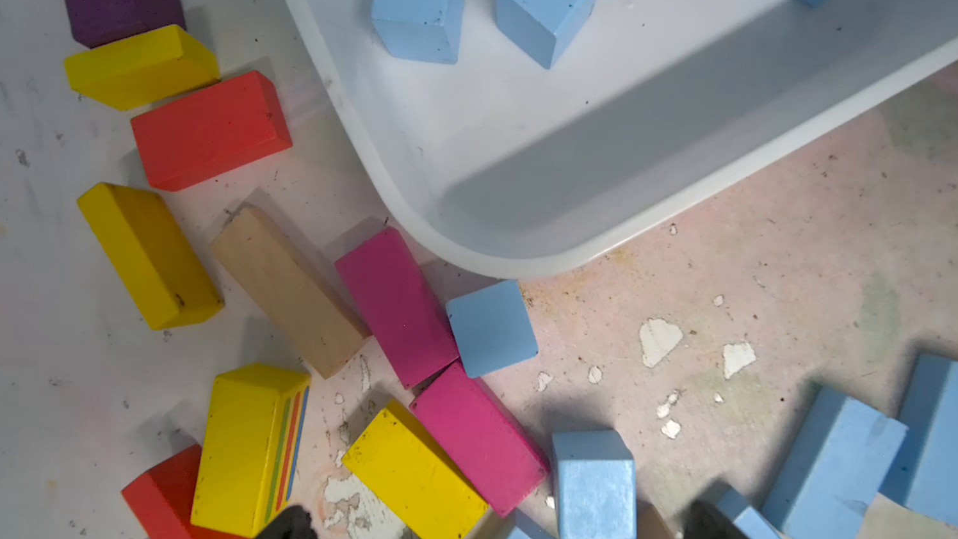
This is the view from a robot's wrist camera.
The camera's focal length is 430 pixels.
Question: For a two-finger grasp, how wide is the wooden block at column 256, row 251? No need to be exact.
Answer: 3 cm

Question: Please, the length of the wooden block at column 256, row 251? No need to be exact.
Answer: 8 cm

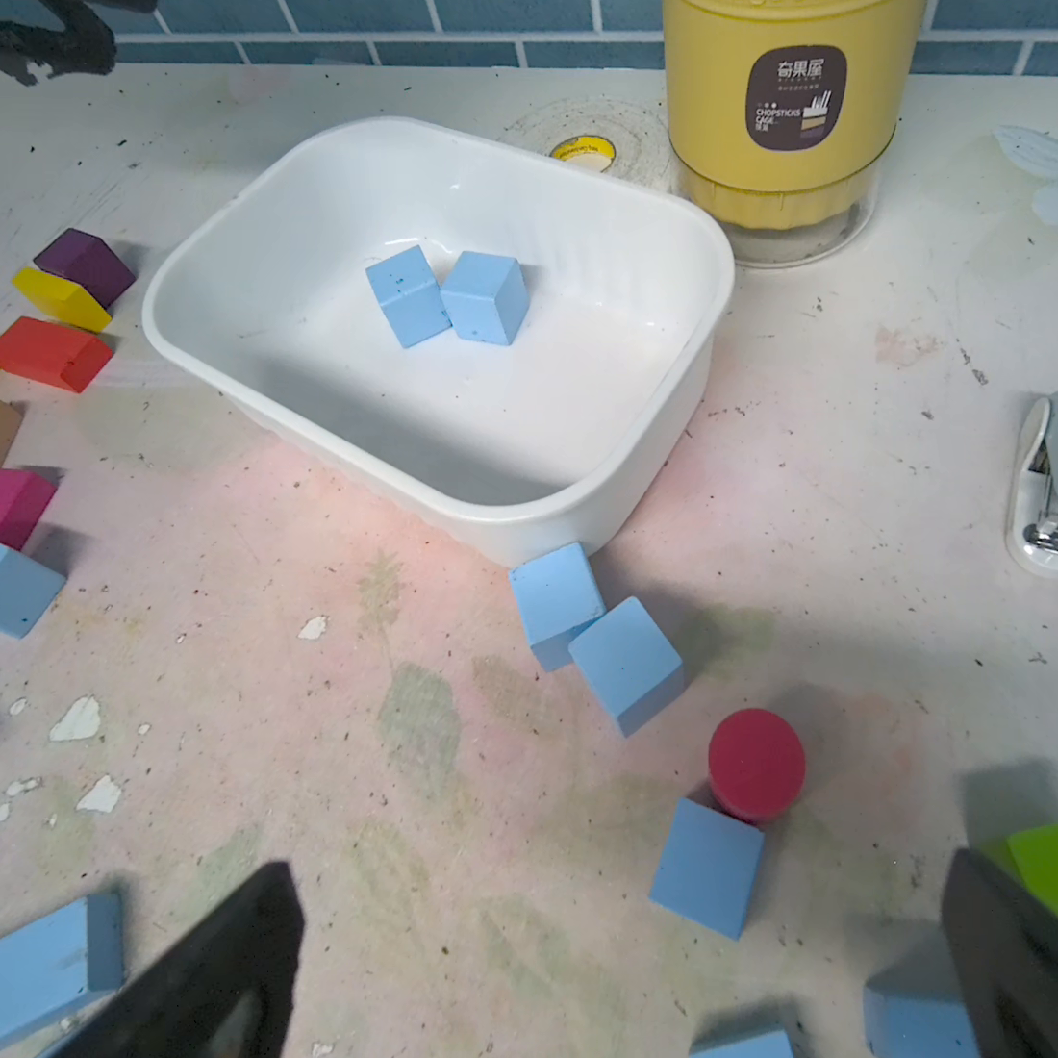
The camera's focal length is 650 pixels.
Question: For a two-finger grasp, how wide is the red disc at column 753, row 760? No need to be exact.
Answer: 3 cm

